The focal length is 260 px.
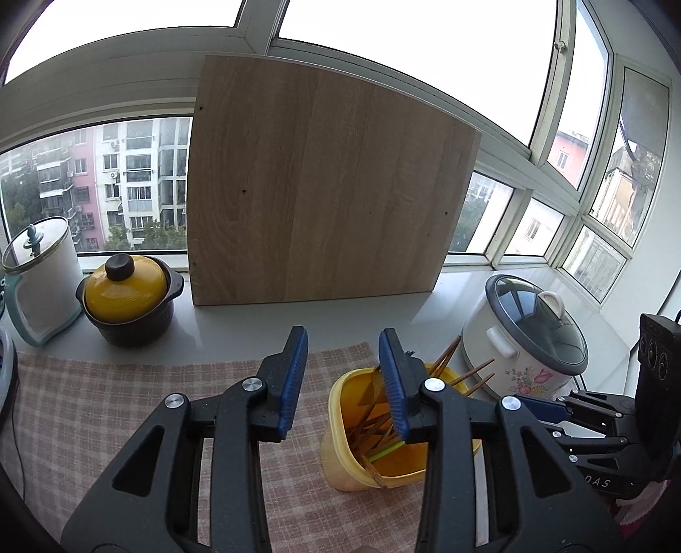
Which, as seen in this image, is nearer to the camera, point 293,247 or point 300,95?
point 300,95

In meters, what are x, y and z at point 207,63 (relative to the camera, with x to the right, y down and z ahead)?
(-0.187, -0.286, 0.245)

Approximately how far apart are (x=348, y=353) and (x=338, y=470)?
0.23m

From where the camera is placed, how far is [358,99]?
0.35m

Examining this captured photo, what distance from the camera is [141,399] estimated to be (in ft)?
0.80

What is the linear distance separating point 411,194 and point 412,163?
0.06 m

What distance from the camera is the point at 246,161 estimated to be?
0.34 metres

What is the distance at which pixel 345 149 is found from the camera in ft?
1.28

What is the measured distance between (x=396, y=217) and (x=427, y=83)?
1.094 ft

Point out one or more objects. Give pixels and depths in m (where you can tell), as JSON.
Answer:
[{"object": "yellow-lidded black pot", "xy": [128, 298], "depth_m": 0.274}, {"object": "white lidded canister", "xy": [43, 272]}, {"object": "container", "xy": [341, 451], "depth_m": 0.165}]

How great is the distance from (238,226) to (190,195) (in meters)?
0.09

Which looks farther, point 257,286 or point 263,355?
point 257,286

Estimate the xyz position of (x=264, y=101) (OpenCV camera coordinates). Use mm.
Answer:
(-110, -238, 308)

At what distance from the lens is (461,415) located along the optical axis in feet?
0.21

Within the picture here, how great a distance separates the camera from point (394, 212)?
48.9 centimetres

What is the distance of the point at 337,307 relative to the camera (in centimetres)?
52.0

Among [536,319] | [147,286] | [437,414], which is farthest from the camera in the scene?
[536,319]

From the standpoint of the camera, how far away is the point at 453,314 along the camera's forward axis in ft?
1.95
